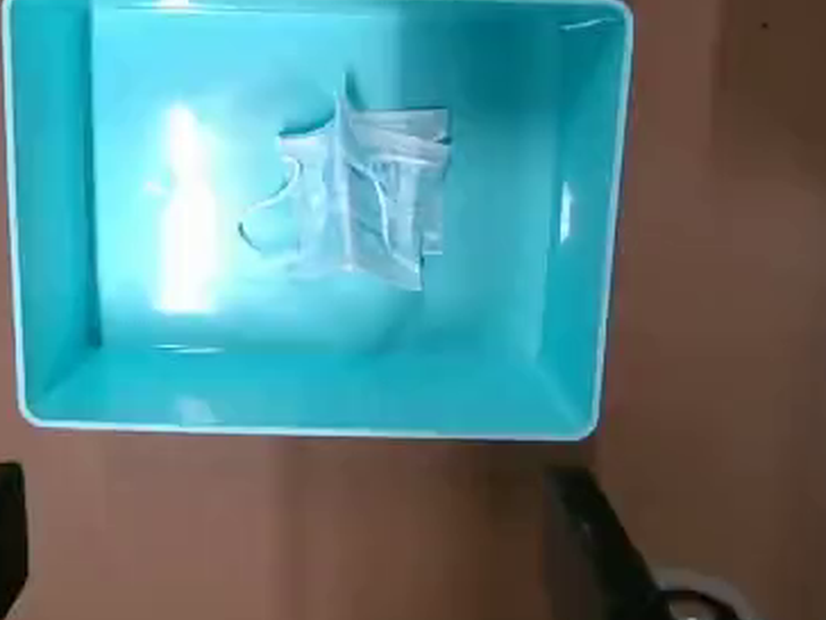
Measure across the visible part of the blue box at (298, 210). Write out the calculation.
True size ≈ 32.4 cm
Endpoints: (10, 204), (615, 218)
Size in the image = √((615 - 10)² + (218 - 204)²) = 605 px
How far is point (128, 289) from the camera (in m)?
0.575
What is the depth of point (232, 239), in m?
0.570
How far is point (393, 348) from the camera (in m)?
0.583
